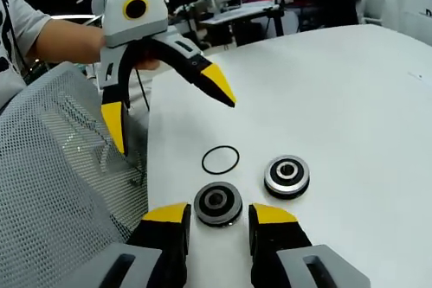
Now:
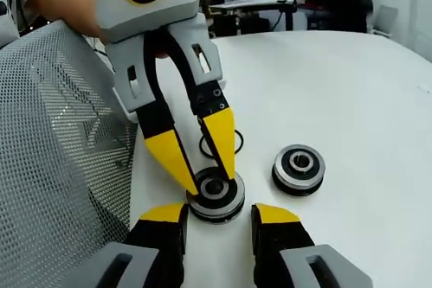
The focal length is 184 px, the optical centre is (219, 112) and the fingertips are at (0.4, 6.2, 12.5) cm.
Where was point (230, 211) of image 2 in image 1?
[230, 217]
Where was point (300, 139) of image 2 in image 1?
[289, 148]
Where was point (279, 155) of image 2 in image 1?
[267, 167]
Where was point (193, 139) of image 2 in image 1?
[197, 158]
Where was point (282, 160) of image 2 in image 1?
[271, 171]
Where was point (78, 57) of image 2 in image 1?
[85, 94]
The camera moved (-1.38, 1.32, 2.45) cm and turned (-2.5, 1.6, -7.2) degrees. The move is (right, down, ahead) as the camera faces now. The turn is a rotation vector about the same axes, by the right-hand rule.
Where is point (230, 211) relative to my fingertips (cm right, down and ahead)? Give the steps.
Same point in image 1: (230, 217)
Lens distortion: too large to triangulate
Estimated depth ~ 10.8 cm
Right of the camera ~ 0.7 cm
Down from the camera ~ 6.4 cm
From the fingertips = (right, down, depth) - fingertips = (0.7, 6.4, 10.8) - (0.4, 6.2, 12.5) = (0.3, 0.2, -1.7) cm
Between the fingers? yes
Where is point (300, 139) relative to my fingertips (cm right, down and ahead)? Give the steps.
Same point in image 1: (289, 148)
Lens distortion: too large to triangulate
Estimated depth ~ 17.2 cm
Right of the camera ~ 8.2 cm
Down from the camera ~ 2.7 cm
From the fingertips = (right, down, depth) - fingertips = (8.2, 2.7, 17.2) - (0.4, 6.2, 12.5) = (7.8, -3.5, 4.7) cm
Between the fingers? no
